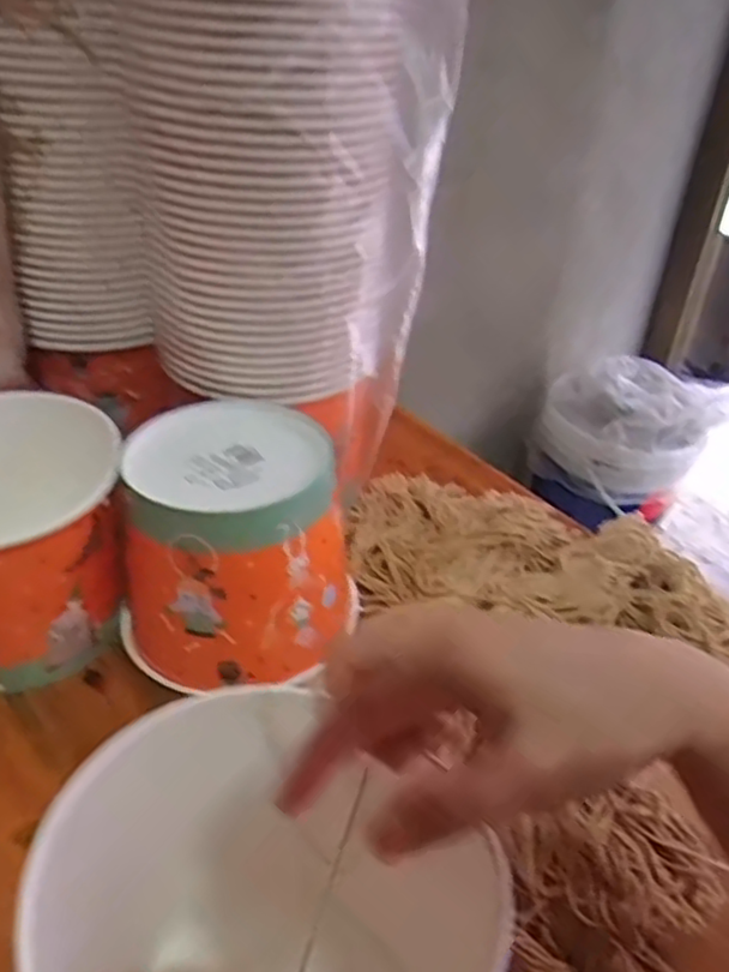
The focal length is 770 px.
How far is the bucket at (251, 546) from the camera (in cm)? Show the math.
Opposite edges: (235, 400), (235, 684)
True size ≈ 19.0 cm
Apparent size = 684 - 400 = 284 px
Depth = focal length · true size / apparent size = 770 · 19.0 / 284 = 51.5 cm
